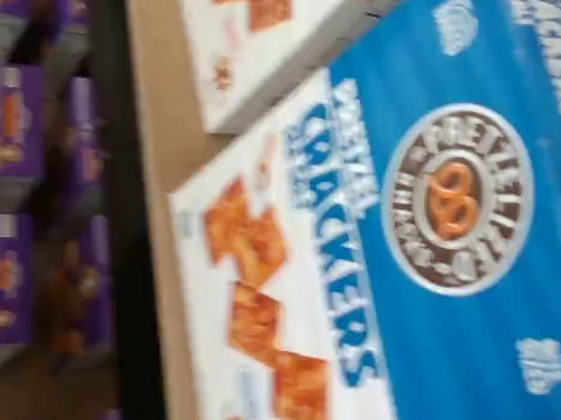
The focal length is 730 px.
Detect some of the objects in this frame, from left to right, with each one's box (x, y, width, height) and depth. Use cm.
1. purple box: [46, 77, 57, 163]; 86.6 cm
2. purple box: [53, 215, 61, 157]; 84.3 cm

